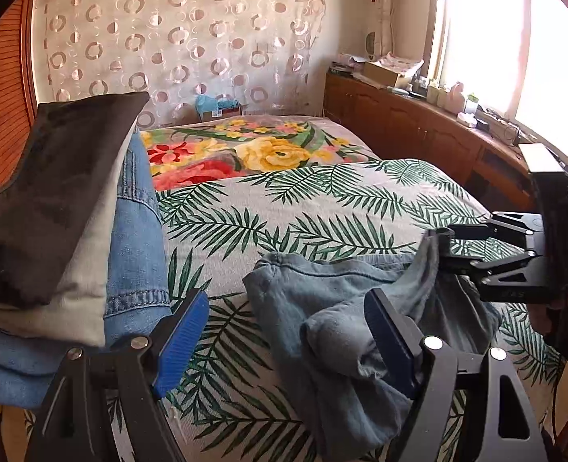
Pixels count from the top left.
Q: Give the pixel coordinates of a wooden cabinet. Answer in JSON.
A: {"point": [433, 128]}
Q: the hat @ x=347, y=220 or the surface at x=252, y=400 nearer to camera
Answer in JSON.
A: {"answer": null}
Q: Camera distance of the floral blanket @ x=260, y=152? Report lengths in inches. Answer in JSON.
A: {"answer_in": 37.9}
